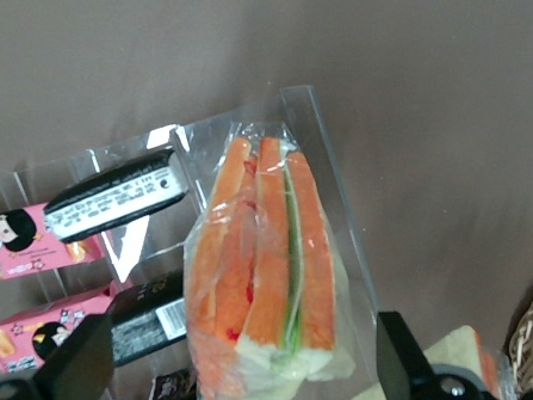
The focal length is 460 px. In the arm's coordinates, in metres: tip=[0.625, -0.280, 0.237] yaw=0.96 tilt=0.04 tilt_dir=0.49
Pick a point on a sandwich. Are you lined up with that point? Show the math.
Sandwich: pixel (266, 268)
Where the gripper would land: (248, 317)
Error right in the image ≈ 0.007 m
Error up in the image ≈ 0.015 m
Image right, in the arm's axes = (cos(yaw), sin(yaw)) = (cos(0.96), sin(0.96)) = (0.574, 0.819)
Image up, in the arm's axes = (-sin(yaw), cos(yaw)) = (-0.819, 0.574)
Move = error right × image right + error up × image up = 0.007 × (0.574, 0.819) + 0.015 × (-0.819, 0.574) = (-0.008, 0.014) m
Target = tip + move = (0.625, -0.280) + (-0.008, 0.014) = (0.617, -0.266) m
Length of the move = √((-0.008)² + 0.014²) = 0.016 m
Lined up (within 0.02 m)? 0.016 < 0.02, so yes
